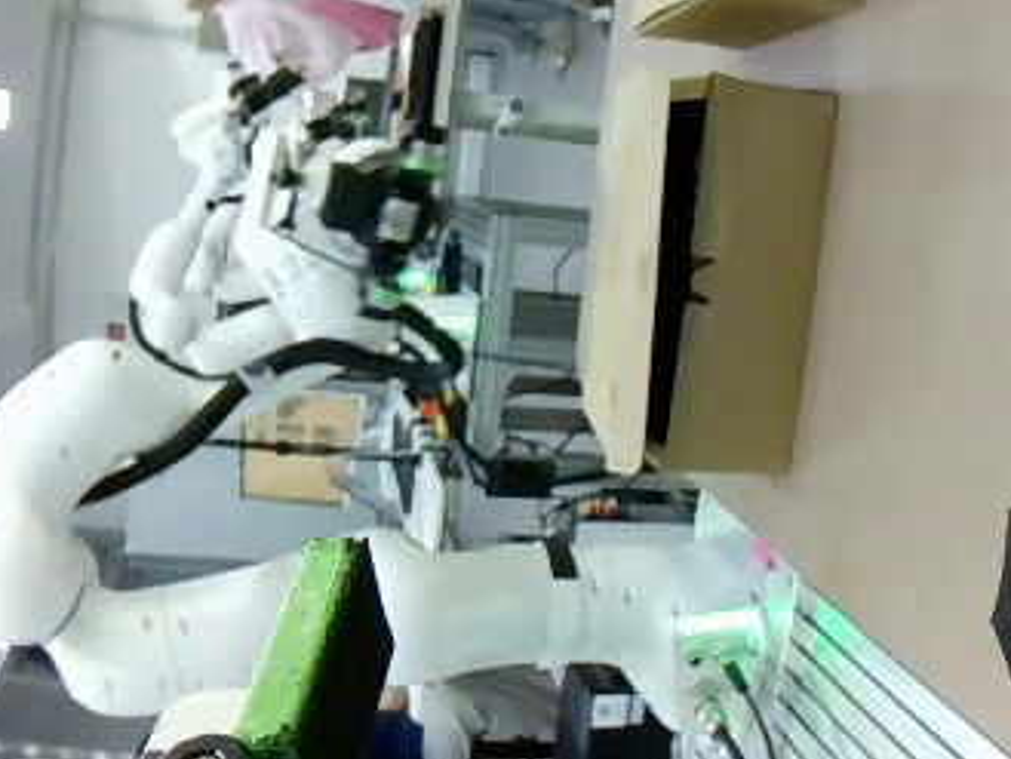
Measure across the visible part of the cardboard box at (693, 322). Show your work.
Physical span ≈ 23.4 cm
Edges: (675, 469), (724, 79)
Span in pixels = sqrt((724 - 675)^2 + (469 - 79)^2) = 393 px
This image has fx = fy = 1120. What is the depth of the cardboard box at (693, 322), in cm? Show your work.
Depth = focal length * physical span / span in pixels = 1120 * 23.4 / 393 = 66.7 cm
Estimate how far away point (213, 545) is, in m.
5.107
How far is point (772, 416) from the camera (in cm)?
68.1
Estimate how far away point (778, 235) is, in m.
0.667
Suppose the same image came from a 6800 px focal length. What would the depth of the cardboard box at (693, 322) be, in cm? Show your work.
Depth = focal length * physical span / span in pixels = 6800 * 23.4 / 393 = 404.9 cm
